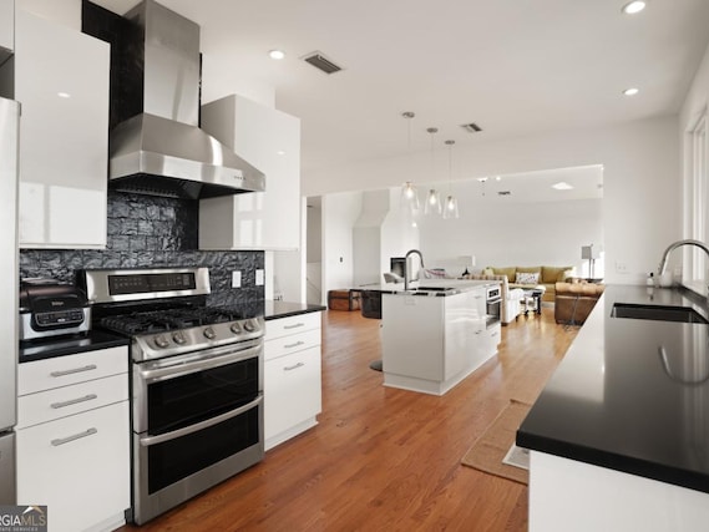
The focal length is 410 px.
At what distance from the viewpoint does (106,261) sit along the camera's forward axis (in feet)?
7.89

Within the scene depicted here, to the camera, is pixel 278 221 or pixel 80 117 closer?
pixel 80 117

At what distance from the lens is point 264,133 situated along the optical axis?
2.86 m

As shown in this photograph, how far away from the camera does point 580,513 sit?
70 cm

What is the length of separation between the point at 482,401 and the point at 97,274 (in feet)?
9.73

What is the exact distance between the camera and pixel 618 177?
434 cm

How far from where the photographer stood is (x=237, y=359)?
2.29 m

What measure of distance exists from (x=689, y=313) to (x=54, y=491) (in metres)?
3.39

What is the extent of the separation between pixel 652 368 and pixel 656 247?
3905 mm

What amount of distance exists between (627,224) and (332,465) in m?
3.93

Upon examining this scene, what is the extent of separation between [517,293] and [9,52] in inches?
301

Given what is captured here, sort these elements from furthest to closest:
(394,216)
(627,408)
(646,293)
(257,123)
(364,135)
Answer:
(394,216) > (364,135) > (646,293) > (257,123) > (627,408)

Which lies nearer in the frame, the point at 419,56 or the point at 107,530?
the point at 107,530

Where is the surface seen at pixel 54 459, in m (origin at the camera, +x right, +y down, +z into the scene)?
(-1.19, 0.77, 1.68)

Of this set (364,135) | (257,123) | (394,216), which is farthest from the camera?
(394,216)

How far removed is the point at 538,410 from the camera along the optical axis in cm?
81

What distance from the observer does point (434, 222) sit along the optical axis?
12411 mm

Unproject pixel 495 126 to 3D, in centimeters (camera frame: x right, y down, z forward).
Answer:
(154, -152, 446)

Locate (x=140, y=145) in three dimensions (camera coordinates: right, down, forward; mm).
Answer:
(-1060, -599, 2083)

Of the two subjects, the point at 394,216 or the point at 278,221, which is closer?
the point at 278,221

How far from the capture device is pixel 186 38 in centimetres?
254

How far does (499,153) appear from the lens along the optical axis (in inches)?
197

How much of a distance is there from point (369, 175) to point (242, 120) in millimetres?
3456
